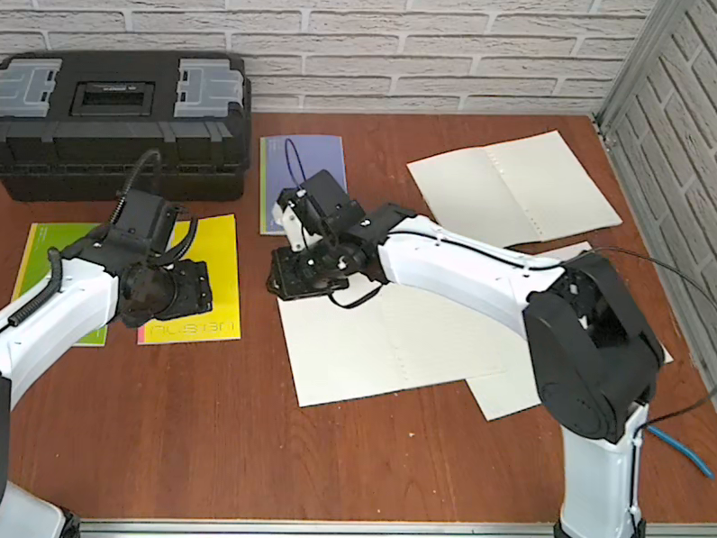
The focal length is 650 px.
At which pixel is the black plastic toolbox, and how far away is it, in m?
(65, 125), 0.971 m
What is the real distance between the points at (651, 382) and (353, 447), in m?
0.421
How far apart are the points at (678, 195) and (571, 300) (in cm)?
65.6
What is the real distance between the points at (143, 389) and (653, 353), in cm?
62.6
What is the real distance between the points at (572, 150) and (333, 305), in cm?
63.3
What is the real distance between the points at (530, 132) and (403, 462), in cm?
67.8
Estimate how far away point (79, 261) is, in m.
0.629
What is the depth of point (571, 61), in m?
1.186
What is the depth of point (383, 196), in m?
1.130
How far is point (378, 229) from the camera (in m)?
0.686
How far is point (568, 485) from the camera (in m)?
0.626
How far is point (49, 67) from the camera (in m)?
1.049
